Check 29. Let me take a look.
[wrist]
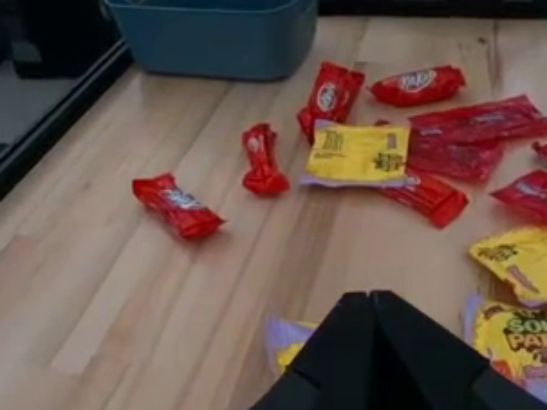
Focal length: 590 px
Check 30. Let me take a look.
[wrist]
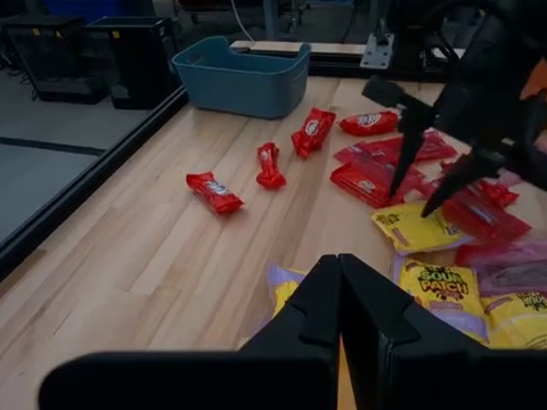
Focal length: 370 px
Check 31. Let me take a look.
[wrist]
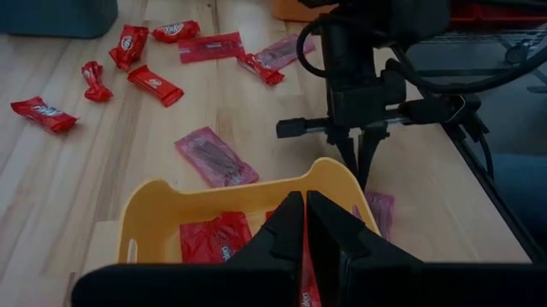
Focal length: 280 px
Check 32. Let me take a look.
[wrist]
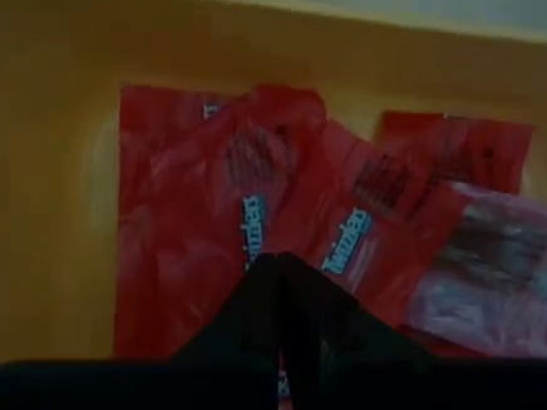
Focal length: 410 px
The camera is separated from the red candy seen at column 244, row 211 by 12.9 centimetres.
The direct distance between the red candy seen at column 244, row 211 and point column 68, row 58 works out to 6.9 centimetres.
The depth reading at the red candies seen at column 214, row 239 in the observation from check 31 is 27.5 centimetres.
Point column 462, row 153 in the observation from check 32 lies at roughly 15.6 centimetres from the camera.
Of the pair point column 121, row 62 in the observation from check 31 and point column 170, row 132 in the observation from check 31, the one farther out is point column 121, row 62 in the observation from check 31.
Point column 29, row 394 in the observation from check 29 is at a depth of 33.8 centimetres.
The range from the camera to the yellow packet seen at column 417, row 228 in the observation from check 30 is 36.1 centimetres.
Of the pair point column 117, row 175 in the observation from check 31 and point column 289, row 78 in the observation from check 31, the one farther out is point column 289, row 78 in the observation from check 31.
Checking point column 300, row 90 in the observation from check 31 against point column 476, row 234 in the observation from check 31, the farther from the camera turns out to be point column 300, row 90 in the observation from check 31.
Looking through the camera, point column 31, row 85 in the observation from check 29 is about 252.4 centimetres away.
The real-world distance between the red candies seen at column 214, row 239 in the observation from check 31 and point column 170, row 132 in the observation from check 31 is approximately 17.4 centimetres.
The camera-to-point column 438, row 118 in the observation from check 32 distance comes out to 15.6 centimetres.
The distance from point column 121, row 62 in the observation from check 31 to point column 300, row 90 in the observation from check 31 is 28.9 centimetres.
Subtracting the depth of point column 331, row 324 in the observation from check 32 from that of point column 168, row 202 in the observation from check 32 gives 5.9 centimetres.
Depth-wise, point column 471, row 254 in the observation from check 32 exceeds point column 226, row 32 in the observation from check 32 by 2.7 centimetres.
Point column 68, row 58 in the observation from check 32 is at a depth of 11.0 centimetres.
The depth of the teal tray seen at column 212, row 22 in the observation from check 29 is 54.5 centimetres.
